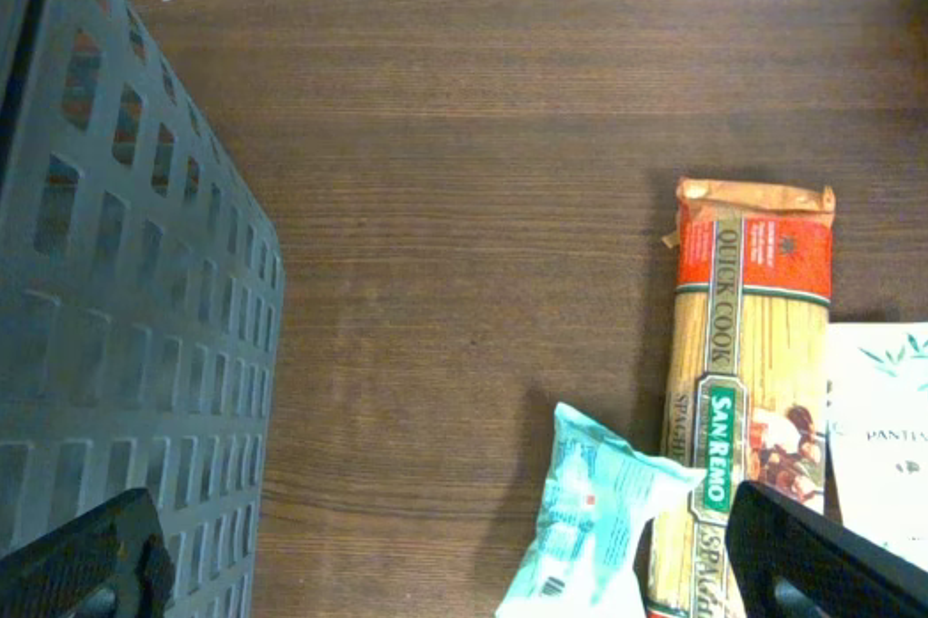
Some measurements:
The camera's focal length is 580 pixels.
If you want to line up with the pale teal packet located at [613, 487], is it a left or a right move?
Right
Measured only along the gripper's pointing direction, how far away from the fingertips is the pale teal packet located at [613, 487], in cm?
Around 16.5 centimeters
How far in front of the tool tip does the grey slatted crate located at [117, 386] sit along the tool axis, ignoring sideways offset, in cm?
Around 8.1 centimeters
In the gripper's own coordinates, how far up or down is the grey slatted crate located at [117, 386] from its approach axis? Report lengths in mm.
Down: 28 millimeters
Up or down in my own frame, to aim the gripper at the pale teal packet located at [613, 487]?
Down
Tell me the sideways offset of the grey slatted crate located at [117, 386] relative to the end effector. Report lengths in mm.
Left: 104 millimeters
